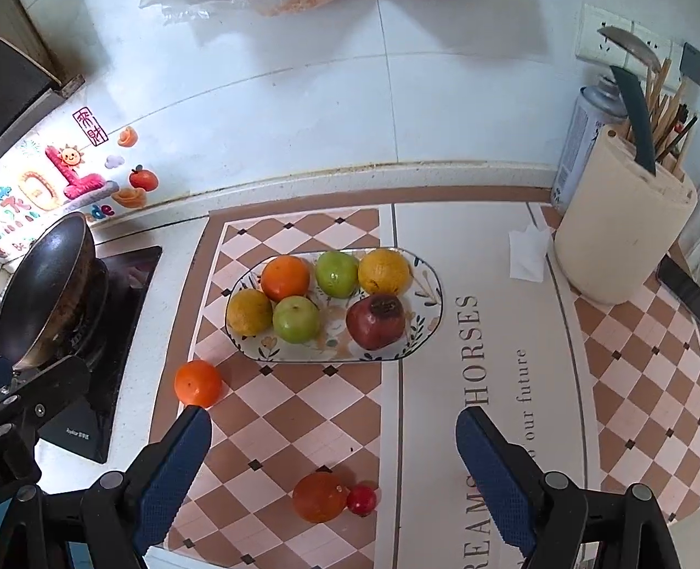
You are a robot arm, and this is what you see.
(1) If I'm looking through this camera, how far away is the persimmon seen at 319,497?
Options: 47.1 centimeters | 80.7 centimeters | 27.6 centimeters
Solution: 27.6 centimeters
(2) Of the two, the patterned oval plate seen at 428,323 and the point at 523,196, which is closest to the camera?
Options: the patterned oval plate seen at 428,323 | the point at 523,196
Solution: the patterned oval plate seen at 428,323
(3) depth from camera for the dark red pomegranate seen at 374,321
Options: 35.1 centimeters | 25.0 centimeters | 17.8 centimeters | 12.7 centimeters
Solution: 35.1 centimeters
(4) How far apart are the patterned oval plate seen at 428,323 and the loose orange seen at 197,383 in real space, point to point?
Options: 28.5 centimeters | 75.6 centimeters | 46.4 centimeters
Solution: 28.5 centimeters
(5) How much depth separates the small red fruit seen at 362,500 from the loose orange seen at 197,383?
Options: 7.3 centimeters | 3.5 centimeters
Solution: 7.3 centimeters
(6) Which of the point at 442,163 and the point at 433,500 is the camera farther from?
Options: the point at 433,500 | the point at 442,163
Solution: the point at 442,163
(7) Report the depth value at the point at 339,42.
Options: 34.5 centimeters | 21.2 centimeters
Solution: 34.5 centimeters
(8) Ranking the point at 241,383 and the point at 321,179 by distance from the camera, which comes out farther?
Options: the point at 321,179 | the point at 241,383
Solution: the point at 321,179
